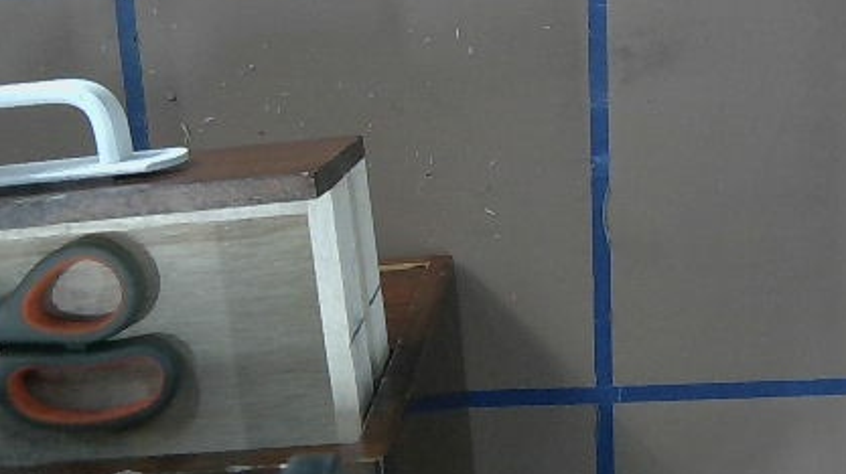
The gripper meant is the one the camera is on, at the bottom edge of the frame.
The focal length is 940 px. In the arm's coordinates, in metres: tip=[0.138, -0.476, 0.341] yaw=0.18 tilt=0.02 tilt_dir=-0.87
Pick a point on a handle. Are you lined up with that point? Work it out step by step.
Handle: pixel (114, 383)
Spot straight below the gripper: (576, 164)
Gap right in the picture ≈ -0.181 m
Gap up in the picture ≈ -0.057 m
Picture right, in the arm's axes = (cos(yaw), sin(yaw)) = (cos(0.18), sin(0.18)) = (0.984, 0.179)
Picture up, in the arm's axes = (-sin(yaw), cos(yaw)) = (-0.179, 0.984)
Move = gap right × picture right + gap up × picture up = -0.181 × (0.984, 0.179) + (-0.057) × (-0.179, 0.984) = (-0.168, -0.088) m
Goal = tip + move = (0.138, -0.476) + (-0.168, -0.088) = (-0.030, -0.564) m
Length of the move = √((-0.168)² + (-0.088)²) = 0.190 m
Lined up (within 0.02 m)? 0.190 ≥ 0.02, so no
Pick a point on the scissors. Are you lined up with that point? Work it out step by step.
Scissors: pixel (33, 347)
Spot straight below the gripper: (576, 164)
Gap right in the picture ≈ -0.210 m
Gap up in the picture ≈ -0.041 m
Picture right, in the arm's axes = (cos(yaw), sin(yaw)) = (cos(0.18), sin(0.18)) = (0.984, 0.179)
Picture up, in the arm's axes = (-sin(yaw), cos(yaw)) = (-0.179, 0.984)
Move = gap right × picture right + gap up × picture up = -0.210 × (0.984, 0.179) + (-0.041) × (-0.179, 0.984) = (-0.199, -0.078) m
Goal = tip + move = (0.138, -0.476) + (-0.199, -0.078) = (-0.061, -0.554) m
Length of the move = √((-0.199)² + (-0.078)²) = 0.214 m
Lined up (within 0.02 m)? 0.214 ≥ 0.02, so no
